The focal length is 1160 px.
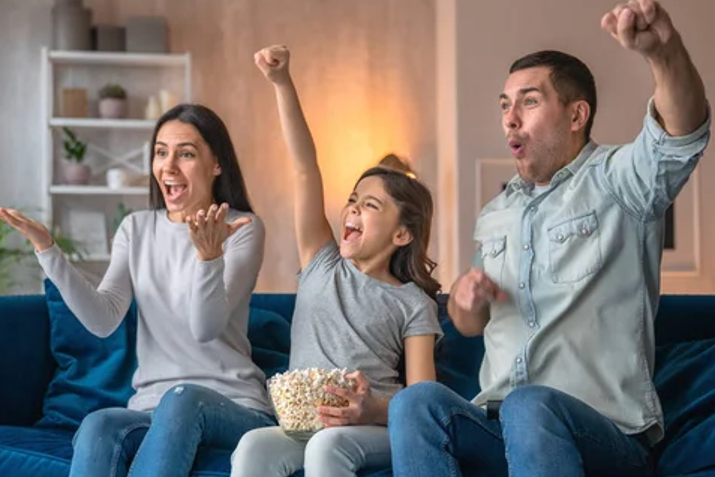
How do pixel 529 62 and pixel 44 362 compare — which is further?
pixel 44 362

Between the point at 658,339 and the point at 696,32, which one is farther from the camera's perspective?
the point at 696,32

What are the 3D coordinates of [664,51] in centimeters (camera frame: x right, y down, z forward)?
(48, -29, 179)

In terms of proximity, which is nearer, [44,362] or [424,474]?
[424,474]

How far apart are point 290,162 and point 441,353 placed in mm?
3669

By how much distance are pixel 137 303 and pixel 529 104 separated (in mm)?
1013

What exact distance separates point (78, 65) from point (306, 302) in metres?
3.82

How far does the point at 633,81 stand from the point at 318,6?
5.71ft

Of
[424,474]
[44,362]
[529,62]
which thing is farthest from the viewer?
[44,362]

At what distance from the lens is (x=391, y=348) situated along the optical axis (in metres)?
2.40

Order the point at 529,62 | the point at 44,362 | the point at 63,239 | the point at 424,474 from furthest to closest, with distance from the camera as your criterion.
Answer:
the point at 63,239 → the point at 44,362 → the point at 529,62 → the point at 424,474

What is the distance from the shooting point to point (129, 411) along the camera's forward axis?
2.30 metres

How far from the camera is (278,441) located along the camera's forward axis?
2.12 meters

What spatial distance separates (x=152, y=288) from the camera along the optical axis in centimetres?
253

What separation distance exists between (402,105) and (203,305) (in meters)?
4.11

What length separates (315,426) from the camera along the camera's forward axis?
2.09m

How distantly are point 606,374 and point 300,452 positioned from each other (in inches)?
22.8

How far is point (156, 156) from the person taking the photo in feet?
8.68

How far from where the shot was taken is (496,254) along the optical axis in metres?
2.28

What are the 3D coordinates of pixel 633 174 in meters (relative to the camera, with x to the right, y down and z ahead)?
(0.49, -0.11, 2.07)

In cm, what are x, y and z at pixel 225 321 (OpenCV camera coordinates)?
(-27, 17, 236)

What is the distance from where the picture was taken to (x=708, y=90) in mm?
5752

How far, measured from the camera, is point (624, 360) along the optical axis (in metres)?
2.10
